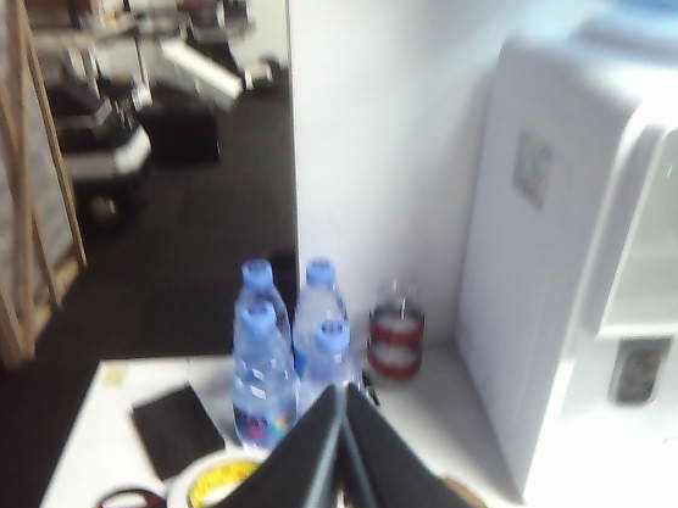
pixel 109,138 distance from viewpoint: 2.8 m.
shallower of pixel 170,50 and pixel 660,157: Pixel 660,157.
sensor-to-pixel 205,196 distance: 2.7 m.
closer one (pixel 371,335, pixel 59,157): Pixel 371,335.
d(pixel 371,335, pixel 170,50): 2.8 m.
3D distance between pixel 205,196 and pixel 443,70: 2.3 m.
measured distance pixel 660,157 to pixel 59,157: 2.2 m.
